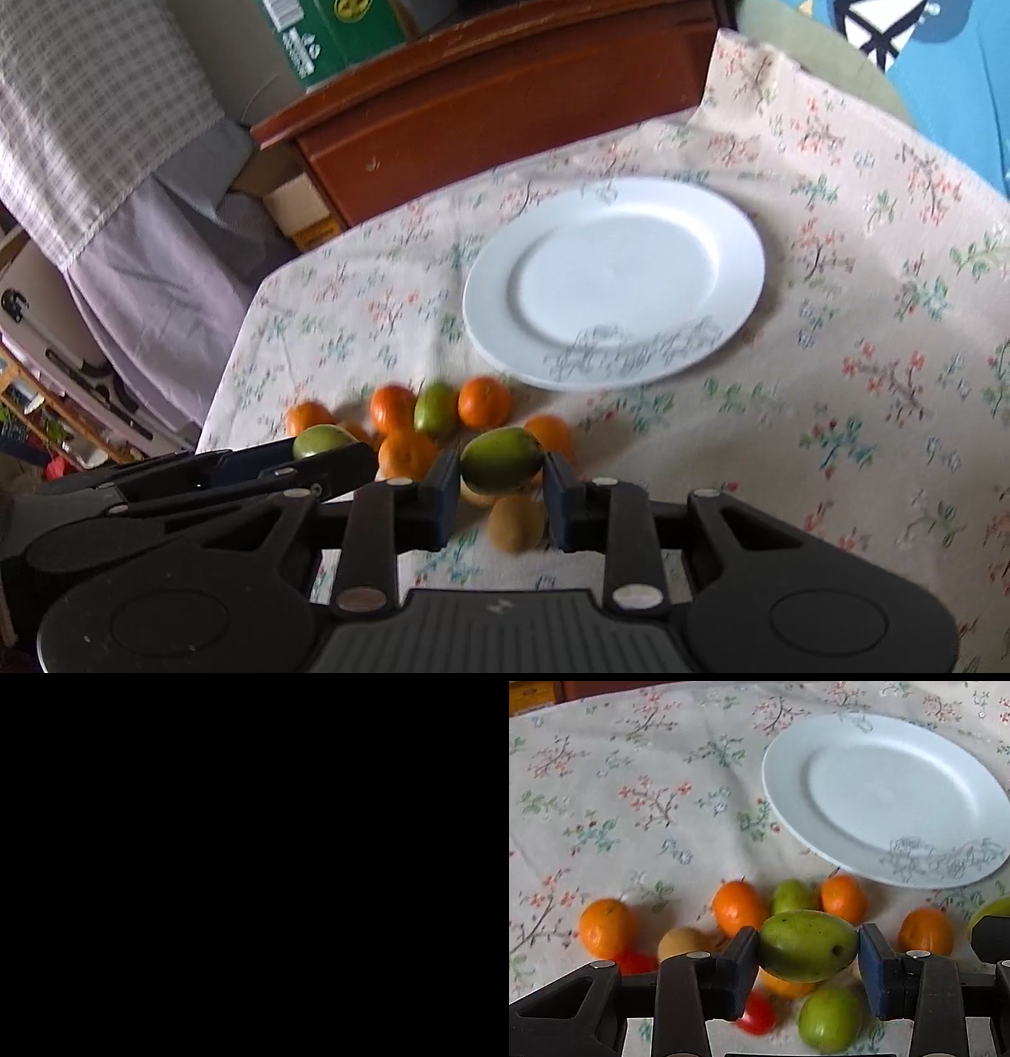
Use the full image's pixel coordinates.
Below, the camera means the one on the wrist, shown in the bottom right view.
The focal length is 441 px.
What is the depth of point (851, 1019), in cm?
18.5
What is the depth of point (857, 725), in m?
0.39
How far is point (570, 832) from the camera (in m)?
0.27
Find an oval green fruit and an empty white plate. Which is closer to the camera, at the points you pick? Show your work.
Oval green fruit: pixel (809, 944), depth ~ 13.9 cm
Empty white plate: pixel (887, 799), depth ~ 33.6 cm
Comparison: 13.9 < 33.6
Closer: oval green fruit
